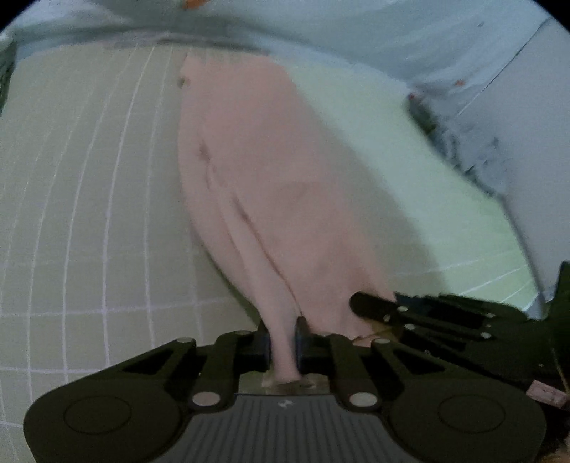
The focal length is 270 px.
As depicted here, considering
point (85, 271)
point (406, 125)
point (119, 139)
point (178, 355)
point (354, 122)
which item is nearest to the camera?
point (178, 355)

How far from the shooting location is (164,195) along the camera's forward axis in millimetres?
202

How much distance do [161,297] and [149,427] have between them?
0.137 meters

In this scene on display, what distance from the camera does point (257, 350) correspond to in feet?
0.301

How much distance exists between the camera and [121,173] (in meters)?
0.196

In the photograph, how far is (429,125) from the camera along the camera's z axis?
50.9 centimetres

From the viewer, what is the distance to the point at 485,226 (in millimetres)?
428

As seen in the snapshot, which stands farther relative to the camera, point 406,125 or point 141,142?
point 406,125

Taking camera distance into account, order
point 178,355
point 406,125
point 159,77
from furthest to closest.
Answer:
point 406,125 → point 159,77 → point 178,355

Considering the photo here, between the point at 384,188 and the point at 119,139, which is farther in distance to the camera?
the point at 384,188

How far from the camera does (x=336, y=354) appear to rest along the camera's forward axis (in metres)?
0.081

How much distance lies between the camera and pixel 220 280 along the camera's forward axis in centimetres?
18.9

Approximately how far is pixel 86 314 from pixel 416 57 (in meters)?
0.857

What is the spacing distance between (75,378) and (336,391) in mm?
168

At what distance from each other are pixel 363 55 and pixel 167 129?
564 millimetres

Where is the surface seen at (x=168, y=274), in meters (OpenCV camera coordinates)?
(-0.084, 0.014, 0.176)

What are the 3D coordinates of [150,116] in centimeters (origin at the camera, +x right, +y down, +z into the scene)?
(-15.1, -15.2, 23.6)

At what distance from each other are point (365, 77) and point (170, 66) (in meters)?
0.500

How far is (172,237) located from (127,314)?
6.8 cm

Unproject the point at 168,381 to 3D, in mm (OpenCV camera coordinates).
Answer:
(-33, 36, 63)

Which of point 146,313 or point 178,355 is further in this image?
point 146,313

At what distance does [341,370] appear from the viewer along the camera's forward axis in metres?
0.070

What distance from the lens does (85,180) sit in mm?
179
